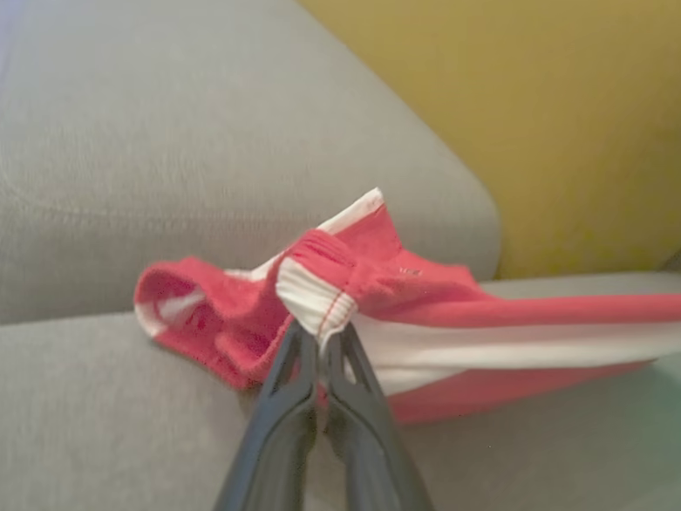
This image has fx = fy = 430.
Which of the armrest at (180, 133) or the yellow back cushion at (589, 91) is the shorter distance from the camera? the armrest
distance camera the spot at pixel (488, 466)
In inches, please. roughly 7.4in
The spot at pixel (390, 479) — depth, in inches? roughly 2.5in
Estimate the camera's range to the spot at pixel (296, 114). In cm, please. roughly 46.8cm
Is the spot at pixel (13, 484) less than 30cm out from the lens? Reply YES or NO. YES
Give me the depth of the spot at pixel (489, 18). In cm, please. roughly 62.9cm
